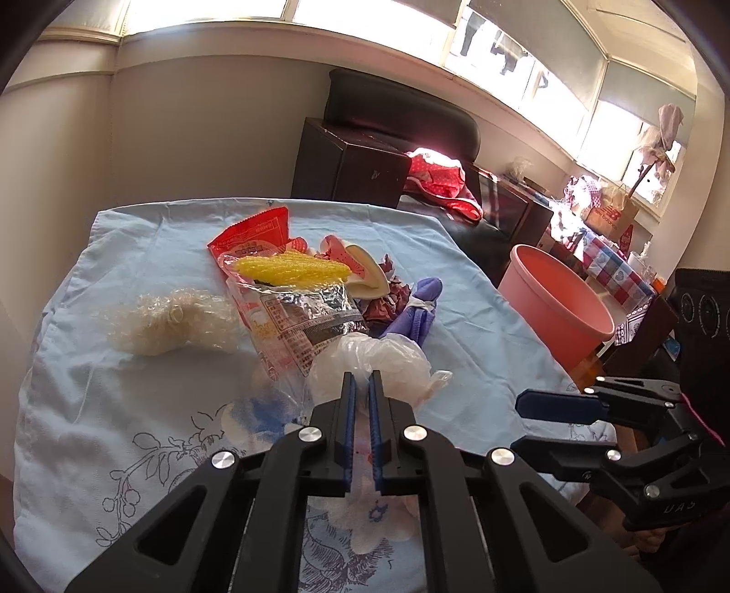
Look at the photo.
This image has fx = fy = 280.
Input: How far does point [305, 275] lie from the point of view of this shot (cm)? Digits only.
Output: 18.3
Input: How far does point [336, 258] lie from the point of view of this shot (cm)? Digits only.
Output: 22.2
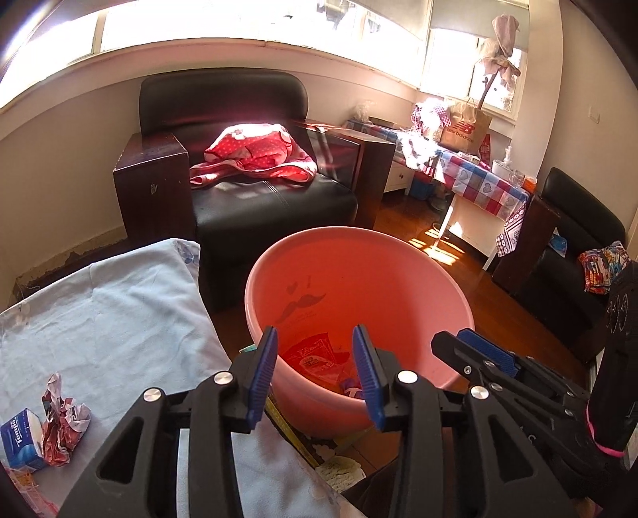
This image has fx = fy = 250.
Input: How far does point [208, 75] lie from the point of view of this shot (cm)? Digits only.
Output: 73.1
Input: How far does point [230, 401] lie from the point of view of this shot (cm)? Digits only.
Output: 7.0
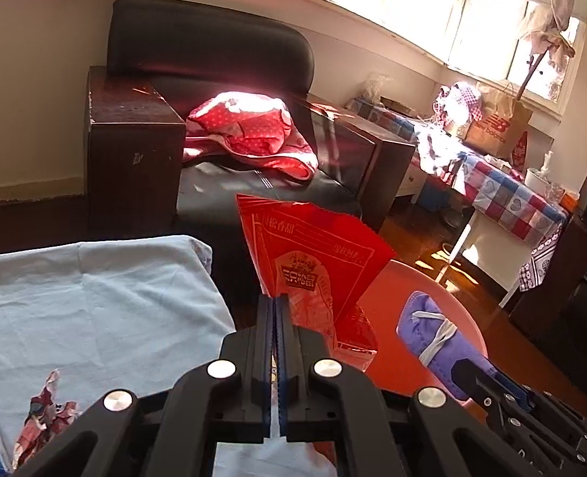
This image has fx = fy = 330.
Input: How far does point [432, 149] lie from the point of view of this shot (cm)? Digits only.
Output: 148.4
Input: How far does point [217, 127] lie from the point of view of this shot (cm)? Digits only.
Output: 86.9
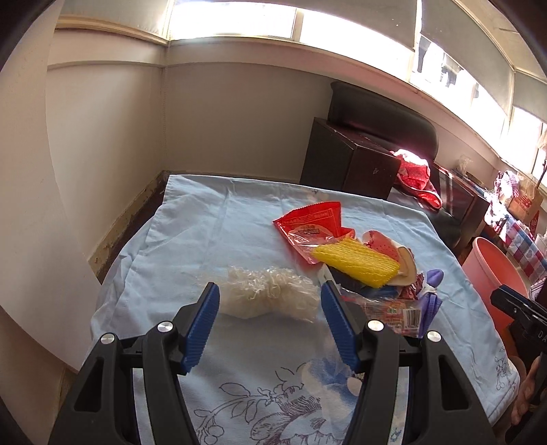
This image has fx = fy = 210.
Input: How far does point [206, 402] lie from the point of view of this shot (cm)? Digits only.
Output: 10.8
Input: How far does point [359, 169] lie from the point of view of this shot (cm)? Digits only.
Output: 60.9
